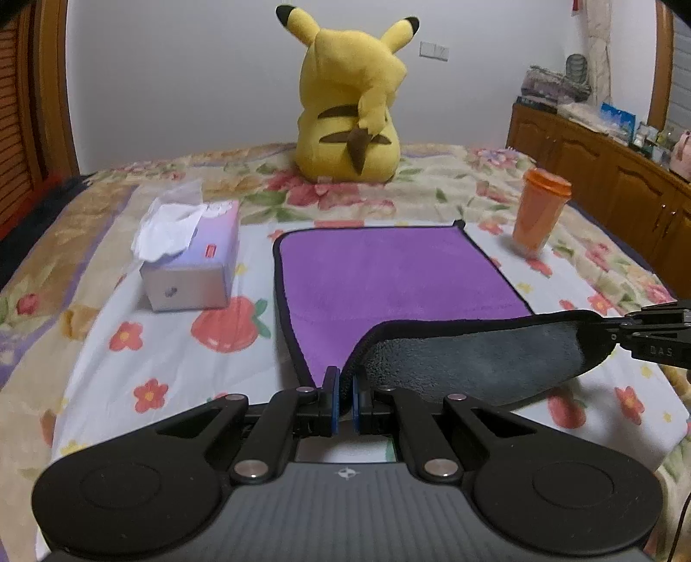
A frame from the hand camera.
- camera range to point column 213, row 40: 104 centimeters.
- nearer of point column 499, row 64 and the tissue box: The tissue box.
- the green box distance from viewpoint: Can't see any green box.
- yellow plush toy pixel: column 354, row 113
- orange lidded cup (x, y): column 540, row 214
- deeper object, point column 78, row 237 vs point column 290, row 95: Point column 290, row 95.
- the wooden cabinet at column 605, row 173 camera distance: 104 centimeters.
